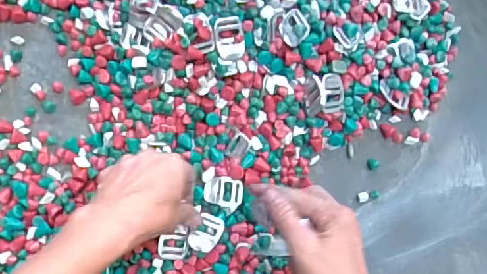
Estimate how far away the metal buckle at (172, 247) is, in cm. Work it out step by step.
Edge pixels: (157, 247), (188, 247)
Actual span ~ 2.9 cm
Apparent span = 188 - 157 = 31 px
Focal length ~ 480 px
Distance from the camera = focal length * actual span / apparent span = 480 * 2.9 / 31 = 44.9 cm
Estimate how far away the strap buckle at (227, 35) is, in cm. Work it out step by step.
Edge pixels: (229, 16), (229, 60)
Actual span ~ 4.2 cm
Apparent span = 60 - 16 = 44 px
Distance from the camera = focal length * actual span / apparent span = 480 * 4.2 / 44 = 45.8 cm
